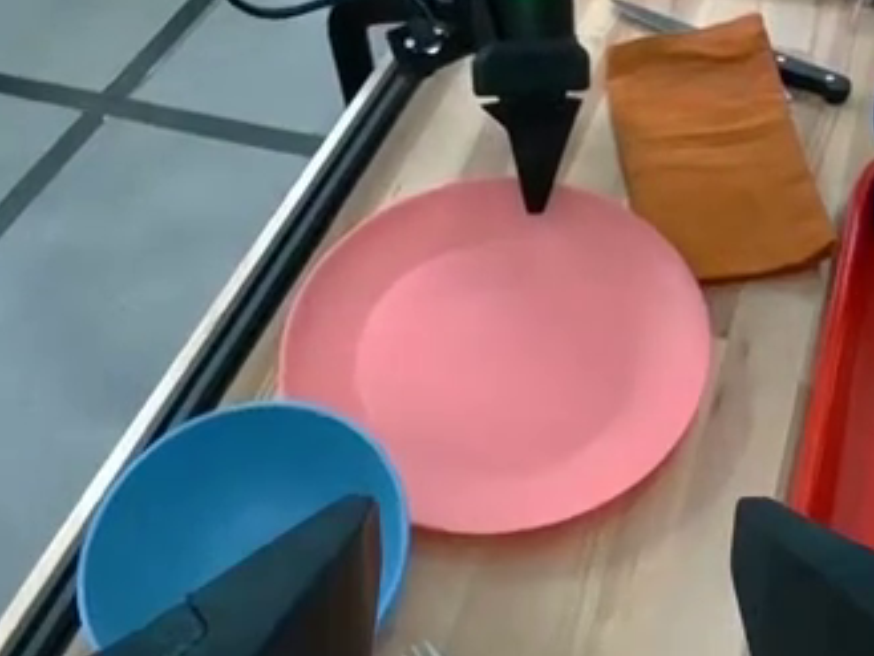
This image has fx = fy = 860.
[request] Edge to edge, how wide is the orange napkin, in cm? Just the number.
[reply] 12.1
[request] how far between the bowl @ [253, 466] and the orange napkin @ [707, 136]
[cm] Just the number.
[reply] 38.3
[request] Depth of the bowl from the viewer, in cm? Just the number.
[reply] 43.8
